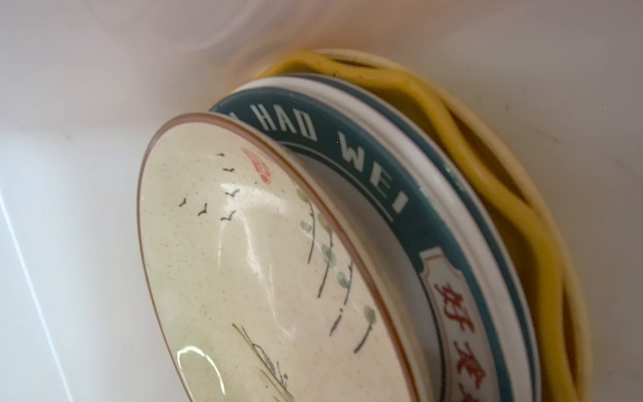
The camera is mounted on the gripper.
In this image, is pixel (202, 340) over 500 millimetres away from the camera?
No.

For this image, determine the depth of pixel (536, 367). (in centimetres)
Close to 9.1 centimetres.

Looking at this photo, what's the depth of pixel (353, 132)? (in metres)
Approximately 0.103 metres.

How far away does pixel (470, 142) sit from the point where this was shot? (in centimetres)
It's about 10.4 centimetres away.

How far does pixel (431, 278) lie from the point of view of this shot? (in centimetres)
Roughly 9.9 centimetres from the viewpoint.

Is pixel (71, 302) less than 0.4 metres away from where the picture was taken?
Yes.

